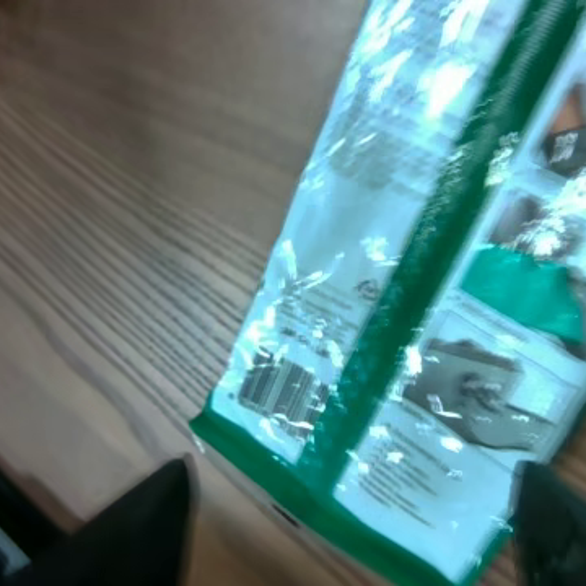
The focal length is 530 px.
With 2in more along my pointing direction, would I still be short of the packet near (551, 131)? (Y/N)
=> Y
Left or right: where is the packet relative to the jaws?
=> Right
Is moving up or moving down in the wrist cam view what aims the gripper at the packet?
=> Up
